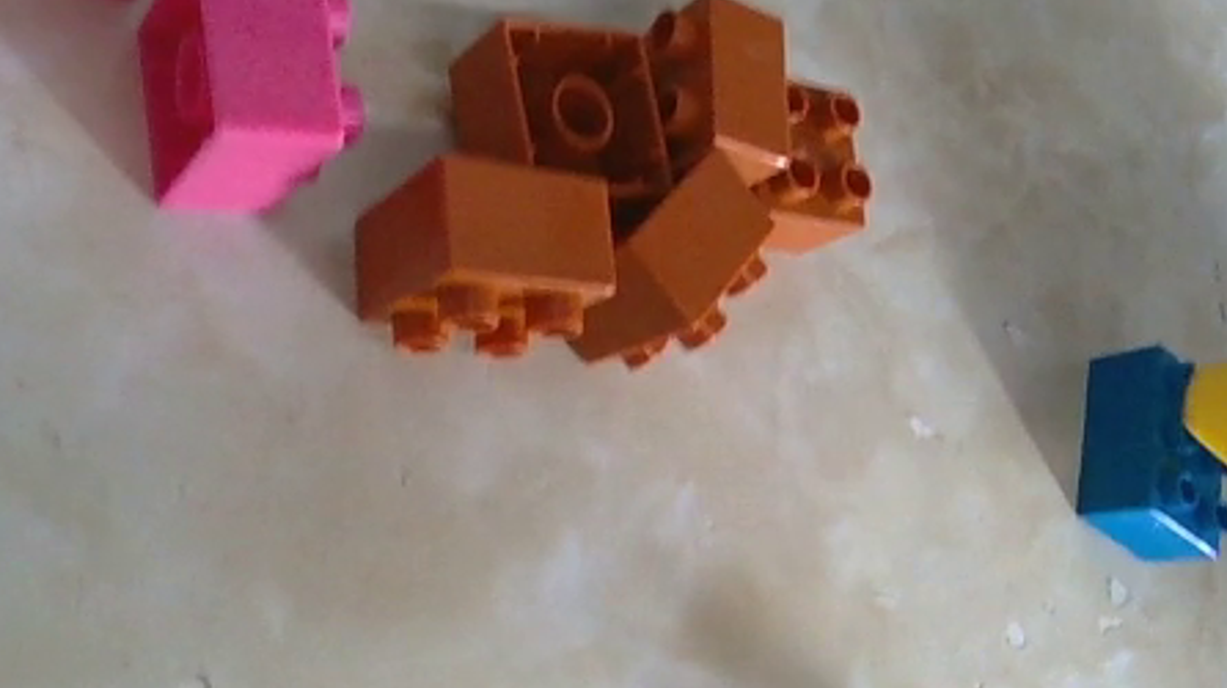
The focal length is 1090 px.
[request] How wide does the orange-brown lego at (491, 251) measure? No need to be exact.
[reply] 4 centimeters
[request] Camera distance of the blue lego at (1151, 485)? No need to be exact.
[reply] 27 centimeters
